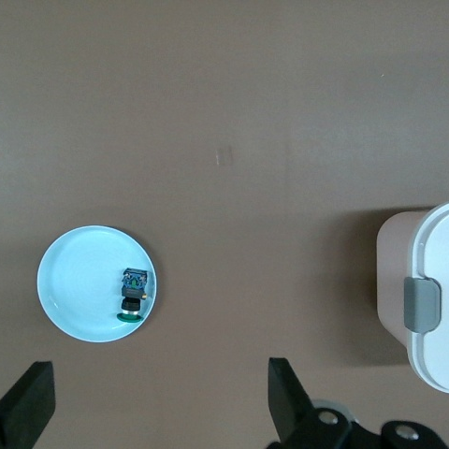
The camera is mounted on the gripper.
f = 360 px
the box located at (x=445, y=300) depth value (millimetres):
415
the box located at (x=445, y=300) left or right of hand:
right
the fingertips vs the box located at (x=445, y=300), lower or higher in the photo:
lower
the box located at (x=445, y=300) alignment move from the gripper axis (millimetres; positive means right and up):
309, -43
